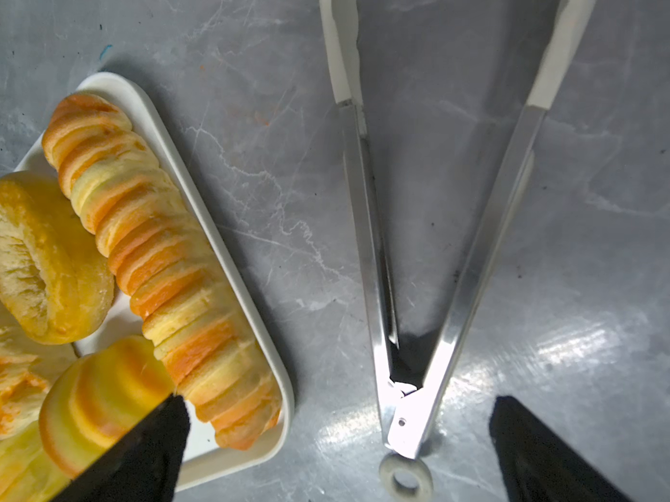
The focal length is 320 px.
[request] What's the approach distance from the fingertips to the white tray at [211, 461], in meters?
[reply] Close to 0.056 meters.
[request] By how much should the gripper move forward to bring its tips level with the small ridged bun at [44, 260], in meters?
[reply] 0.085 meters.
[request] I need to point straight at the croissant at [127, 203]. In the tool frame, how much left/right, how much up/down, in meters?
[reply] To line the gripper up with the croissant at [127, 203] in its own frame, it should move 0.102 meters to the left and 0.026 meters up.
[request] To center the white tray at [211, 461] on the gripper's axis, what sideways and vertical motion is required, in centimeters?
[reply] It's 7.5 centimeters to the left and 12.1 centimeters down in the gripper's frame.
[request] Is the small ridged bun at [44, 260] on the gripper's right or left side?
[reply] Left for the small ridged bun at [44, 260].
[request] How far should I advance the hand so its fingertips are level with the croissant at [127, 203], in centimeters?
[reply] 8.9 centimeters or so.
